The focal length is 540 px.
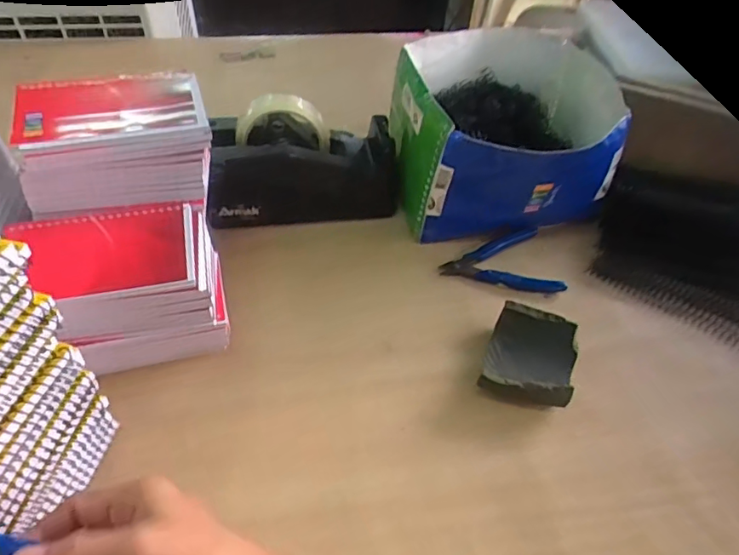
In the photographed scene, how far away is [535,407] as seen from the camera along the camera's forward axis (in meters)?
0.462

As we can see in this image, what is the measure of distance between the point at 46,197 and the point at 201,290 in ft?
0.500

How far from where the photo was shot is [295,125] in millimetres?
563

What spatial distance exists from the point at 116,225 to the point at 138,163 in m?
0.053

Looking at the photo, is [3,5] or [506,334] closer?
[506,334]

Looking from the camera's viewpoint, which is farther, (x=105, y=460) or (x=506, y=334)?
(x=506, y=334)

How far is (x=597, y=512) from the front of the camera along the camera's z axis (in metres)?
0.424

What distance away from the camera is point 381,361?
49.8 centimetres

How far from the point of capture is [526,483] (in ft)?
1.402

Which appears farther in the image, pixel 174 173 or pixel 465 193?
pixel 465 193

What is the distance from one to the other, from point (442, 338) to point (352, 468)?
0.501 ft

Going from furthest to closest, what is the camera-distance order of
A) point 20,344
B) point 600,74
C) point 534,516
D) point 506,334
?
point 600,74, point 506,334, point 534,516, point 20,344

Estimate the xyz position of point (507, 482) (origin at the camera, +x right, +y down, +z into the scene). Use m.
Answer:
(0.109, 0.161, 0.427)

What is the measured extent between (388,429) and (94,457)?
0.230 meters

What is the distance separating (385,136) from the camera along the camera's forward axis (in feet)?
1.928

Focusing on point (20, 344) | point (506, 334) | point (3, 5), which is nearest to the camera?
point (20, 344)

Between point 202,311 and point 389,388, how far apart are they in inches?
6.80

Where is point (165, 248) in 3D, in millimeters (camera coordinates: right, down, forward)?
(-159, -22, 422)

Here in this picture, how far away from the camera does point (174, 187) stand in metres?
0.454

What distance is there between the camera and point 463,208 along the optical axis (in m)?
0.560

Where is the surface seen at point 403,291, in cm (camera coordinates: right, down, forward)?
(3.6, 1.5, 56.2)

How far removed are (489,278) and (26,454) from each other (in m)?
0.423

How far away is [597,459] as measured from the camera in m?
0.447
